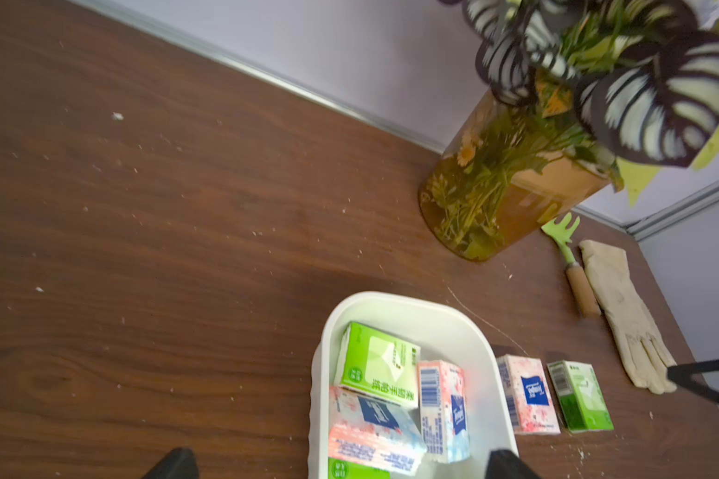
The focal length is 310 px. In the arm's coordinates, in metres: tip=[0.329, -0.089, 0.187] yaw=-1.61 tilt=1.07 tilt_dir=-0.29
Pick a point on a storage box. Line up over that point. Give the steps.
Storage box: at (403, 300)
Where the gripper would land: (251, 471)
Gap right in the image ≈ 0.097 m
Gap up in the image ≈ 0.118 m
Image right, in the arm's axes = (cos(yaw), sin(yaw)) = (cos(-1.61), sin(-1.61)) = (-0.039, -0.999)
Image up, in the arm's axes = (-sin(yaw), cos(yaw)) = (0.999, -0.039)
Move = gap right × image right + gap up × image up = 0.097 × (-0.039, -0.999) + 0.118 × (0.999, -0.039) = (0.114, -0.102) m
New position = tip + move = (0.329, -0.089) + (0.114, -0.102) = (0.443, -0.191) m
Length of the move = √(0.114² + (-0.102)²) = 0.153 m
Lined up before moving (within 0.02 m)? 0.153 ≥ 0.02, so no
